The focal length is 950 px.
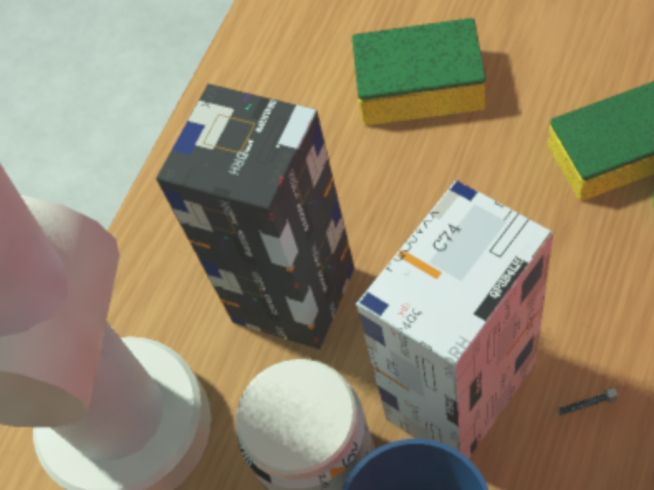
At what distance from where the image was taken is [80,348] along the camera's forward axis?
48.8 centimetres

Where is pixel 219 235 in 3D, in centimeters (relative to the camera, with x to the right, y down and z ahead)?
(-6.4, -0.5, 57.6)

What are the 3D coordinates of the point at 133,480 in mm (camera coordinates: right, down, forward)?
(-125, 153, 614)

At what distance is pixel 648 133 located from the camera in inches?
27.36

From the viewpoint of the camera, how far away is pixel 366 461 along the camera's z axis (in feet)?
1.765

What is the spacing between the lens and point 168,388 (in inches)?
25.37

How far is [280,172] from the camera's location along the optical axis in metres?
0.532

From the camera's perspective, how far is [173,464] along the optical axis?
61.9 cm

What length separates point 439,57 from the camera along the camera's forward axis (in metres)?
0.752

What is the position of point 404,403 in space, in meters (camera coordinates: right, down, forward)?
(0.048, 0.098, 0.584)

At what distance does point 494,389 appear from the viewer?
1.901 ft

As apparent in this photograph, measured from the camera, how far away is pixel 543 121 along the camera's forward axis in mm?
754
